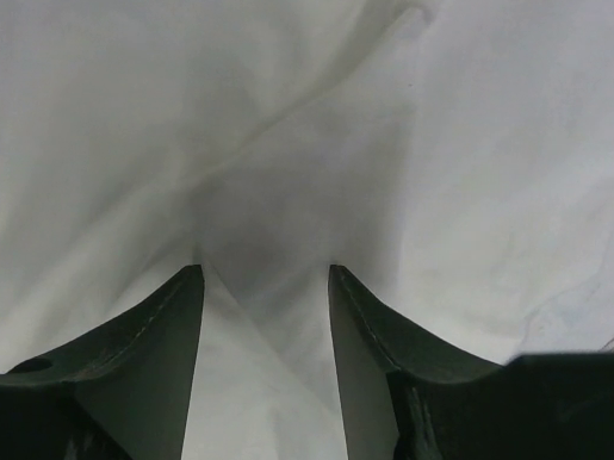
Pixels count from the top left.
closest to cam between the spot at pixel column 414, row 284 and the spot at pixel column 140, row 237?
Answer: spot at pixel column 140, row 237
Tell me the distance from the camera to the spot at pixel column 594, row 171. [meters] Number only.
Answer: 0.167
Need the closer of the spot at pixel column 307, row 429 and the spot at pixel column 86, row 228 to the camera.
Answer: spot at pixel column 86, row 228
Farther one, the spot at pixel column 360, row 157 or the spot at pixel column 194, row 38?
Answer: spot at pixel column 360, row 157
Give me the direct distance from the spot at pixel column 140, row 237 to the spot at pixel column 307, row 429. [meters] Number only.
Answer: 0.129
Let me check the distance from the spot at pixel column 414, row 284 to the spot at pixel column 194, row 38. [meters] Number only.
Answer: 0.118
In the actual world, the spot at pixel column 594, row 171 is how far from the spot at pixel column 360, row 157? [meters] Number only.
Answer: 0.086
